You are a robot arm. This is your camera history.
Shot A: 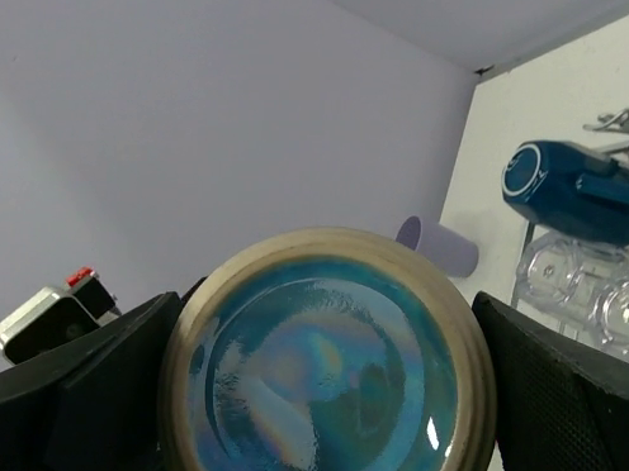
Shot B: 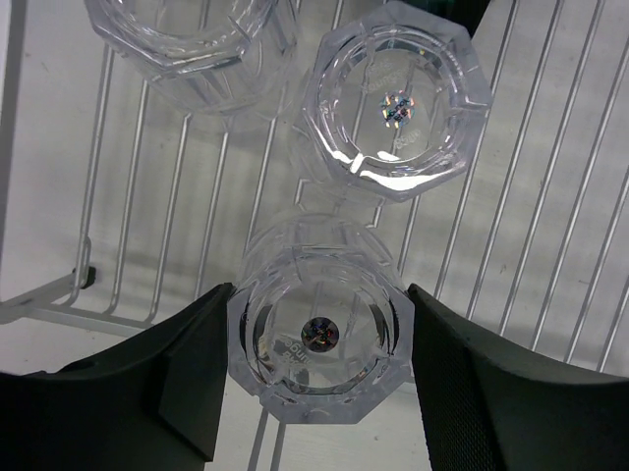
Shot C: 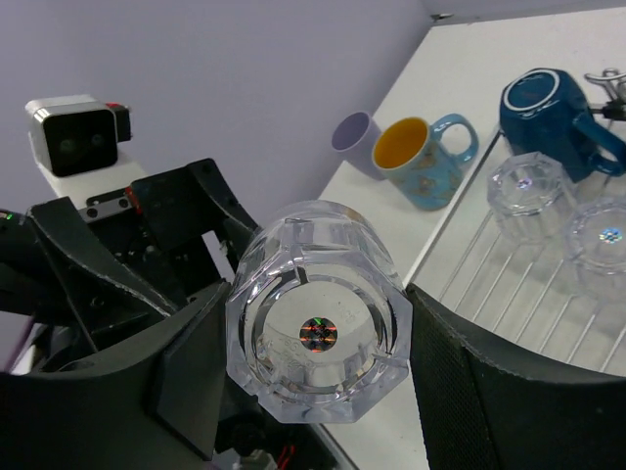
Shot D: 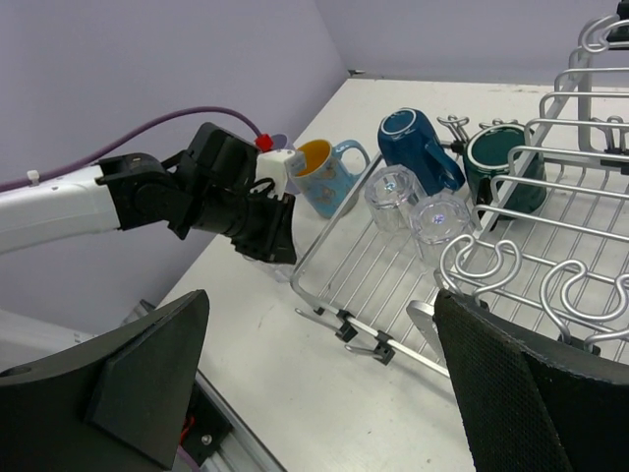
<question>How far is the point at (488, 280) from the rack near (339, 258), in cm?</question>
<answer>24</answer>
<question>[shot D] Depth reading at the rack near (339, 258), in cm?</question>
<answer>63</answer>
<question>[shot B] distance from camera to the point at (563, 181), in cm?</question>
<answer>26</answer>
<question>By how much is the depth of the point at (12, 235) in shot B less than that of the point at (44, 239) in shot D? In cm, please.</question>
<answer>10</answer>
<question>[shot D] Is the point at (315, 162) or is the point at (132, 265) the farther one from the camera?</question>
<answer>point at (132, 265)</answer>
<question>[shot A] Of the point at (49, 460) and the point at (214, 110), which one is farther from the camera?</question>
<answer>point at (214, 110)</answer>
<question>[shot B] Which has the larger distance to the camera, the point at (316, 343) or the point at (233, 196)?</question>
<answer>point at (233, 196)</answer>
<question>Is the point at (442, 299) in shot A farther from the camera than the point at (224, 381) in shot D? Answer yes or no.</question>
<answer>No</answer>
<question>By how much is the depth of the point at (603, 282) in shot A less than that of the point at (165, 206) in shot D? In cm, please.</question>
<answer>6</answer>
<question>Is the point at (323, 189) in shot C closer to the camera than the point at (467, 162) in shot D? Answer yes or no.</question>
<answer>No</answer>
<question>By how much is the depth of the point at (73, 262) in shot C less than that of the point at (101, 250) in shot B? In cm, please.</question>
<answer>7</answer>
